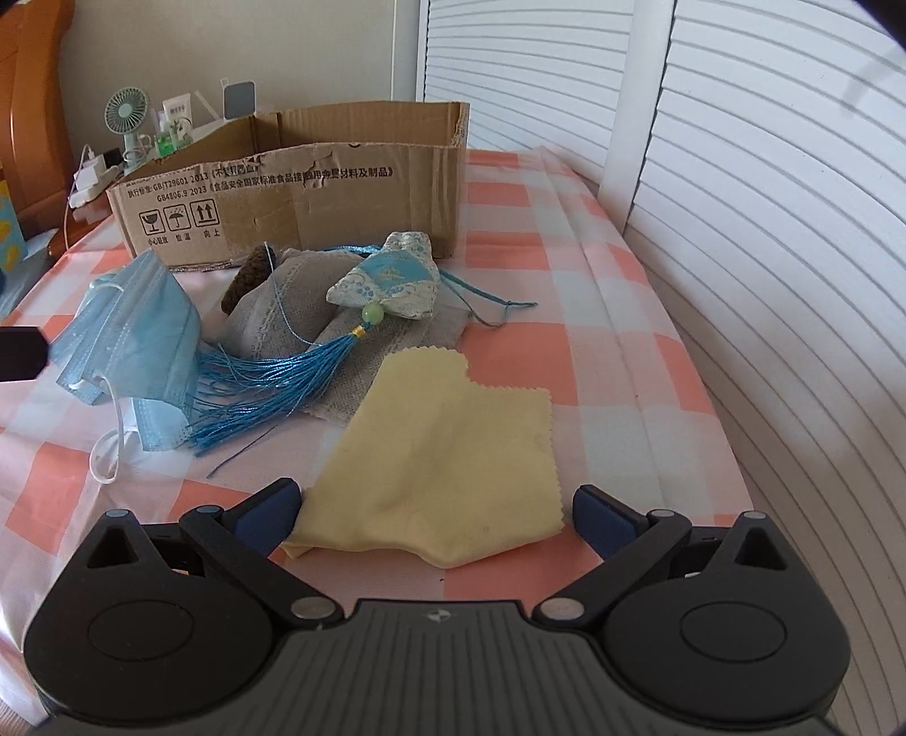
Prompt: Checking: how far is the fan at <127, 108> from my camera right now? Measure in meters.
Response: 0.522 meters

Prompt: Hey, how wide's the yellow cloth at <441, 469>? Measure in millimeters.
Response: 76 millimeters

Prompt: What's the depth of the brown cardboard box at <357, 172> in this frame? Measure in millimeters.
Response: 214 millimeters

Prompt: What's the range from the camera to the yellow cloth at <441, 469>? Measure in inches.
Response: 5.3 inches

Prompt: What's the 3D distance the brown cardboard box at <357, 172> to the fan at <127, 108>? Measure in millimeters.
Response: 785 millimeters

